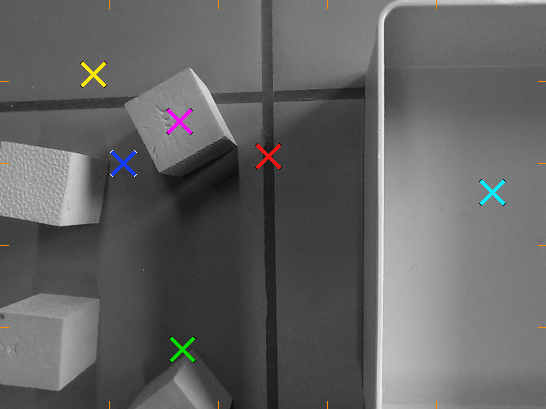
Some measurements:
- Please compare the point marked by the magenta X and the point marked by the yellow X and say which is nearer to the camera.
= point marked by the magenta X
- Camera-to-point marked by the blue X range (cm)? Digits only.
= 36.9
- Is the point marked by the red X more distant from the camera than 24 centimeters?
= yep
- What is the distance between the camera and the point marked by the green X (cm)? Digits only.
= 36.7
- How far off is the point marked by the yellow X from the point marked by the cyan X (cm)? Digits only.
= 37.9
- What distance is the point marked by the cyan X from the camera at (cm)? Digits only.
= 34.5
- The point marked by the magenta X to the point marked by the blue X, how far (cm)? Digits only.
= 9.6
